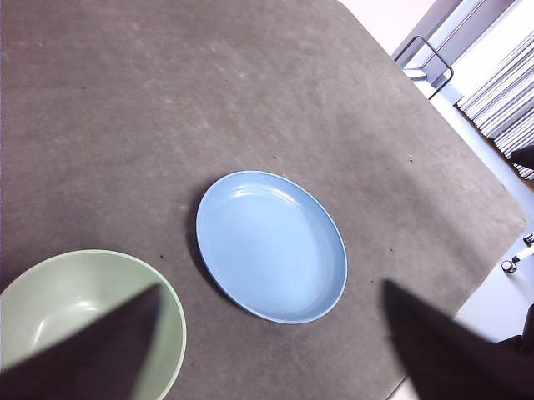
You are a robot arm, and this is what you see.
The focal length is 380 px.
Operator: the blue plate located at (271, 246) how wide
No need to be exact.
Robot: Roughly 198 mm.
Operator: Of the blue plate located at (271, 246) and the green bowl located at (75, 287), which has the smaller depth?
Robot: The green bowl is nearer.
